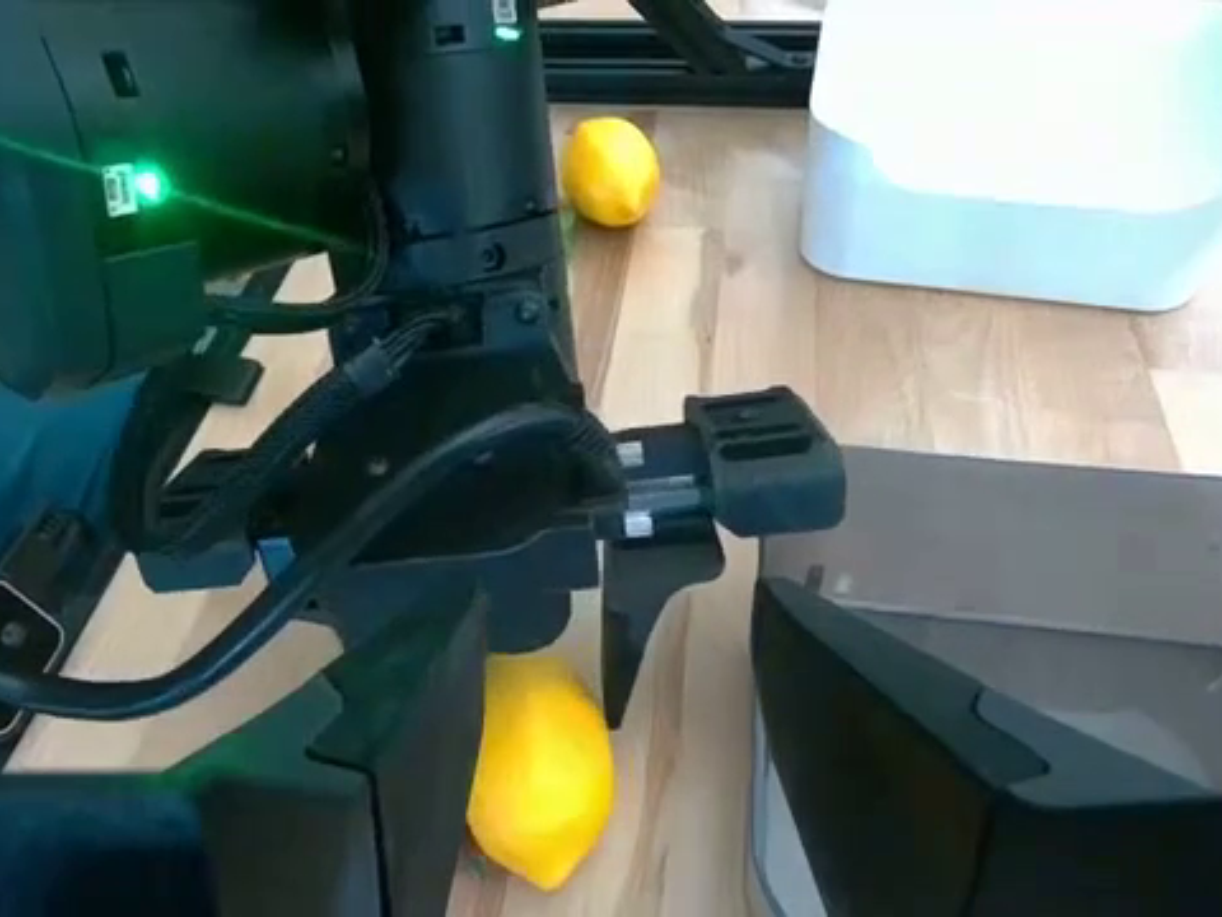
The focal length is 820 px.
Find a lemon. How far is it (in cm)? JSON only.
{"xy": [612, 164], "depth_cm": 42.0}
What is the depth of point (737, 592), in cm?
30.9
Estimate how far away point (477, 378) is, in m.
0.18
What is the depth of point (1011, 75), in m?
0.43
